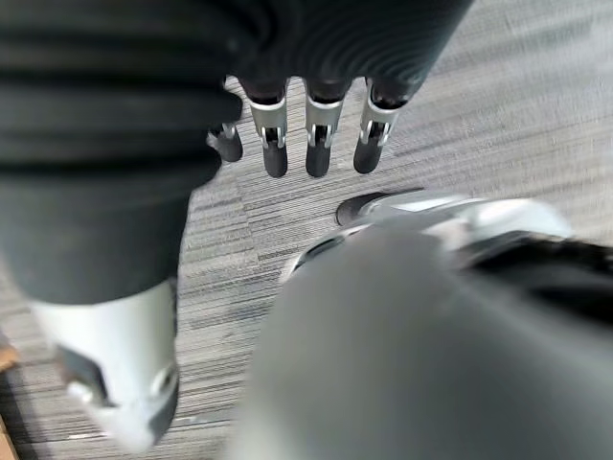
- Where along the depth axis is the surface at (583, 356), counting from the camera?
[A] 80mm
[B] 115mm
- A
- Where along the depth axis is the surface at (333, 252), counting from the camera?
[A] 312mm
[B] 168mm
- B
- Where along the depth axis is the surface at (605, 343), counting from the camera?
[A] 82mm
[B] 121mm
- A
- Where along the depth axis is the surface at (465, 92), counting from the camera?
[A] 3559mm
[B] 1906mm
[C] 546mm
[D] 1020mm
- C
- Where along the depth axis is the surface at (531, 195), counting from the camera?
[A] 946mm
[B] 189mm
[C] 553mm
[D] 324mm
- C
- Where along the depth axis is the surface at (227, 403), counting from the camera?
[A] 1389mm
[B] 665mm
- B
